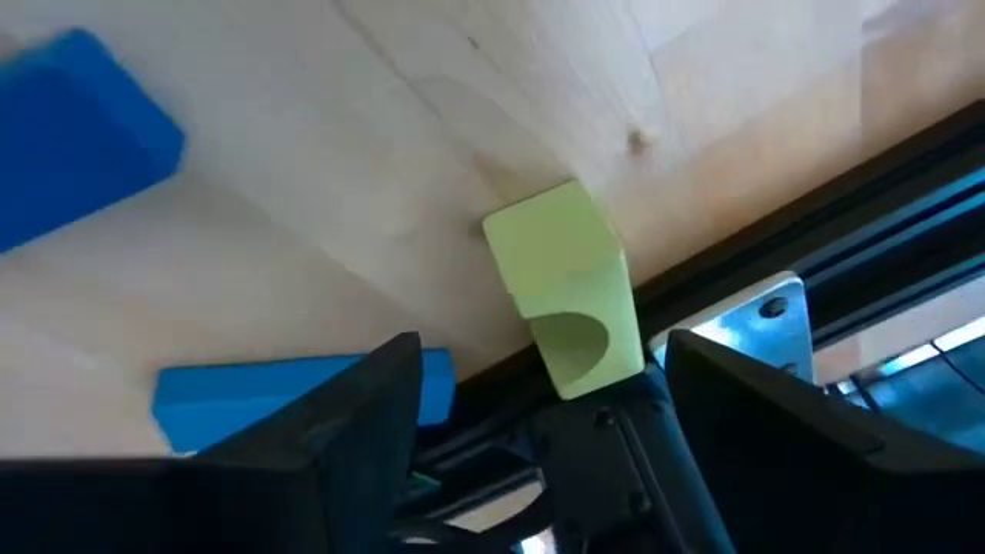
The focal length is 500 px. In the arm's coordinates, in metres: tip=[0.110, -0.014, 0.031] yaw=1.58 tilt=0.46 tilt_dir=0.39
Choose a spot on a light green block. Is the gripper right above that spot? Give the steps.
Light green block: at (568, 290)
Where the gripper would land: (527, 324)
Gap right in the picture ~ 0.010 m
Gap up in the picture ~ 0.009 m
Picture right, in the arm's axes = (cos(yaw), sin(yaw)) = (cos(1.58), sin(1.58)) = (-0.009, 1.000)
Picture up, in the arm's axes = (-sin(yaw), cos(yaw)) = (-1.000, -0.009)
Move = gap right * picture right + gap up * picture up = 0.010 * (-0.009, 1.000) + 0.009 * (-1.000, -0.009) = (-0.009, 0.010) m
Target = tip + move = (0.110, -0.014) + (-0.009, 0.010) = (0.101, -0.004) m
Length of the move = sqrt((-0.009)**2 + 0.010**2) = 0.013 m
Lined up (within 0.02 m)? 0.013 < 0.02, so yes
